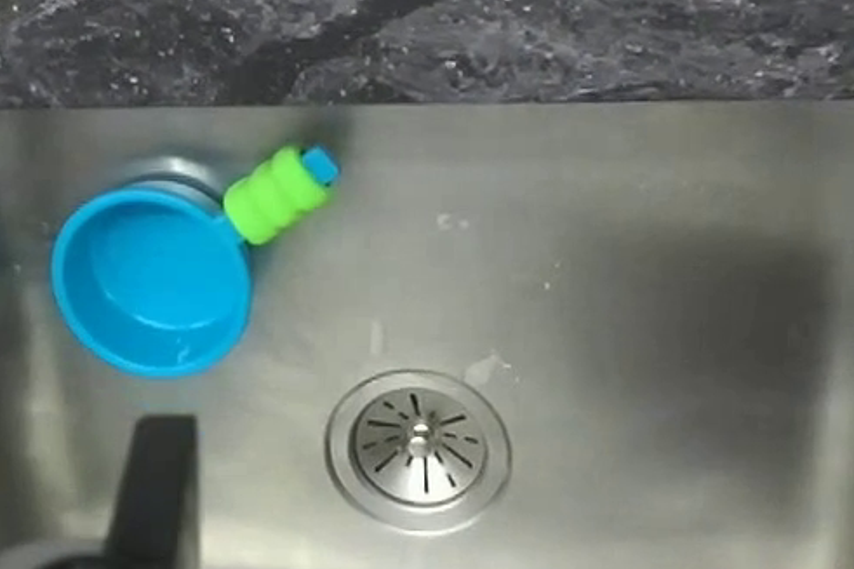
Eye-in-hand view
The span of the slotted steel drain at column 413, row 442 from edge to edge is 0.113 m.
